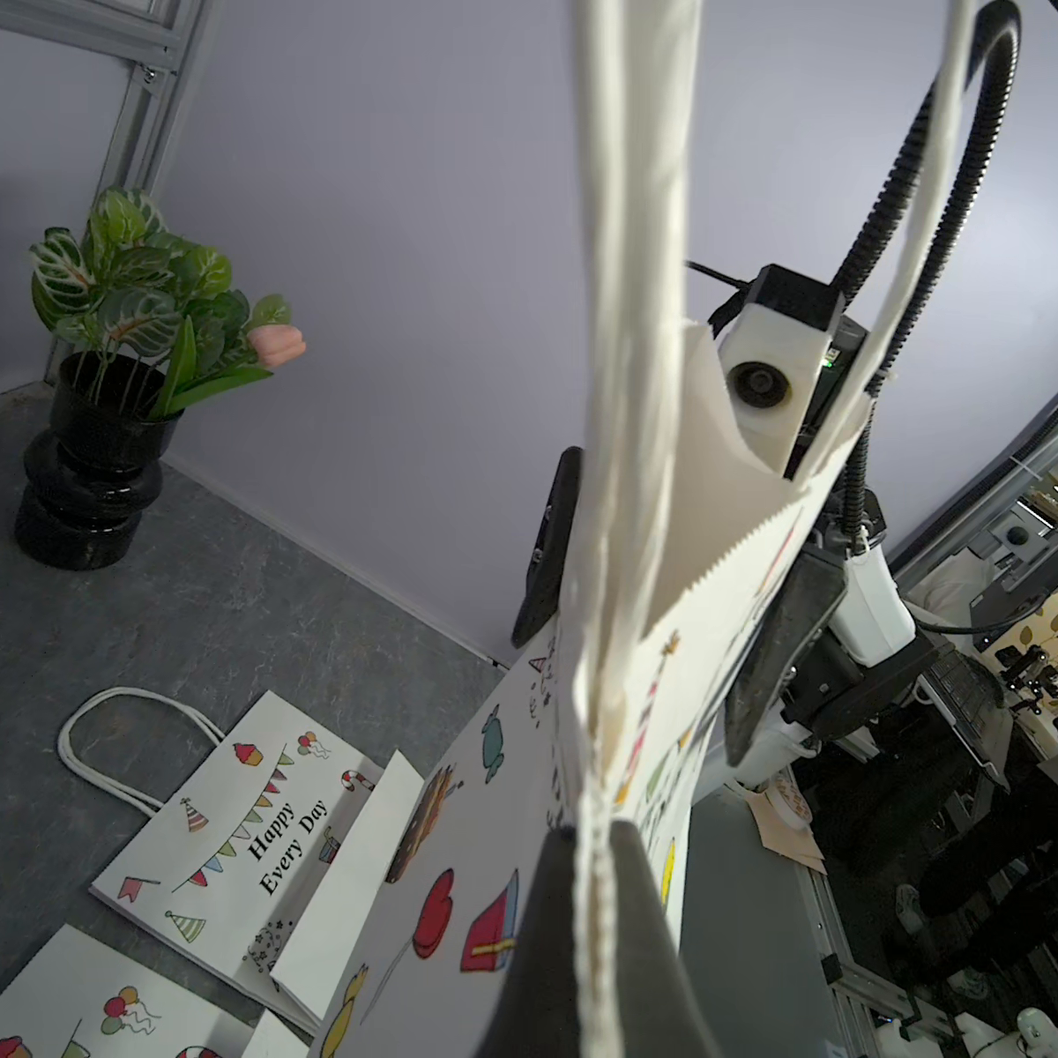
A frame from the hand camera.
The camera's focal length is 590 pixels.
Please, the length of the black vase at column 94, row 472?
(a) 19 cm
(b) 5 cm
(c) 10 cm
a
